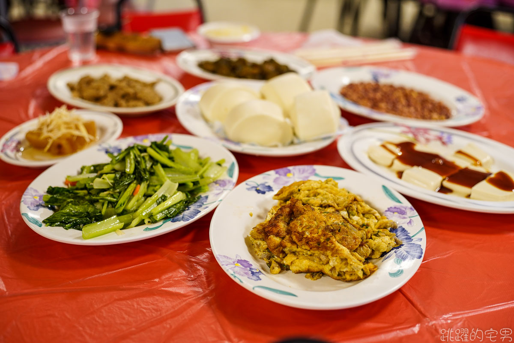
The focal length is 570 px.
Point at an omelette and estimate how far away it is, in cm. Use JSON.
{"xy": [322, 233], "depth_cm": 56.9}
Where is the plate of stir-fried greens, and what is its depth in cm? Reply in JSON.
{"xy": [129, 189], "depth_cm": 64.8}
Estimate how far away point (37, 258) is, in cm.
60.0
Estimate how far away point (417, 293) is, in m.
0.57
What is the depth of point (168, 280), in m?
0.58
